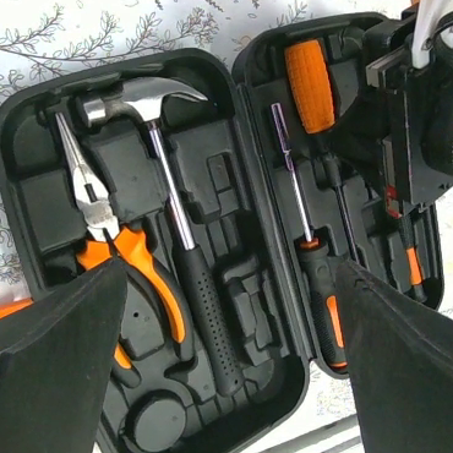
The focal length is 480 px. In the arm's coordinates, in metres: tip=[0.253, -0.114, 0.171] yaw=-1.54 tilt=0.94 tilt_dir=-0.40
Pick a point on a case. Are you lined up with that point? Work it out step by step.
Case: at (168, 429)
Going straight down, the gripper lands at: (111, 227)
Error right in the picture ~ 0.034 m
Error up in the picture ~ -0.127 m
Picture right, in the arm's axes = (cos(yaw), sin(yaw)) = (cos(-1.54), sin(-1.54)) = (0.031, -1.000)
Picture up, in the arm's axes = (-sin(yaw), cos(yaw)) = (1.000, 0.031)
Move = error right * picture right + error up * picture up = 0.034 * (0.031, -1.000) + (-0.127) * (1.000, 0.031) = (-0.126, -0.038) m
New position = tip + move = (0.253, -0.114) + (-0.126, -0.038) = (0.127, -0.152) m
Distance to move = sqrt((-0.126)**2 + (-0.038)**2) = 0.132 m
Lined up (within 0.02 m)? 0.132 >= 0.02, so no
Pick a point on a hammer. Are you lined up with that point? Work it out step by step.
Hammer: at (141, 98)
Going straight down, the gripper lands at: (111, 227)
Error right in the picture ~ 0.018 m
Error up in the picture ~ 0.072 m
Picture right, in the arm's axes = (cos(yaw), sin(yaw)) = (cos(-1.54), sin(-1.54)) = (0.031, -1.000)
Picture up, in the arm's axes = (-sin(yaw), cos(yaw)) = (1.000, 0.031)
Move = error right * picture right + error up * picture up = 0.018 * (0.031, -1.000) + 0.072 * (1.000, 0.031) = (0.073, -0.016) m
New position = tip + move = (0.253, -0.114) + (0.073, -0.016) = (0.326, -0.130) m
Distance to move = sqrt(0.073**2 + (-0.016)**2) = 0.075 m
Lined up (within 0.02 m)? 0.075 >= 0.02, so no
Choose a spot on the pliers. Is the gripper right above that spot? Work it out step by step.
Pliers: at (92, 196)
Going straight down, the gripper lands at: (111, 227)
Error right in the picture ~ -0.010 m
Error up in the picture ~ 0.017 m
Picture right, in the arm's axes = (cos(yaw), sin(yaw)) = (cos(-1.54), sin(-1.54)) = (0.031, -1.000)
Picture up, in the arm's axes = (-sin(yaw), cos(yaw)) = (1.000, 0.031)
Move = error right * picture right + error up * picture up = -0.010 * (0.031, -1.000) + 0.017 * (1.000, 0.031) = (0.017, 0.011) m
New position = tip + move = (0.253, -0.114) + (0.017, 0.011) = (0.270, -0.103) m
Distance to move = sqrt(0.017**2 + 0.011**2) = 0.02025 m
Lined up (within 0.02 m)? 0.02025 >= 0.02, so no
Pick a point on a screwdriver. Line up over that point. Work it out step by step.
Screwdriver: at (312, 249)
Going straight down, the gripper lands at: (111, 227)
Error right in the picture ~ 0.141 m
Error up in the picture ~ -0.022 m
Picture right, in the arm's axes = (cos(yaw), sin(yaw)) = (cos(-1.54), sin(-1.54)) = (0.031, -1.000)
Picture up, in the arm's axes = (-sin(yaw), cos(yaw)) = (1.000, 0.031)
Move = error right * picture right + error up * picture up = 0.141 * (0.031, -1.000) + (-0.022) * (1.000, 0.031) = (-0.018, -0.142) m
New position = tip + move = (0.253, -0.114) + (-0.018, -0.142) = (0.235, -0.256) m
Distance to move = sqrt((-0.018)**2 + (-0.142)**2) = 0.143 m
Lined up to begin with (within 0.02 m)? 0.143 >= 0.02, so no
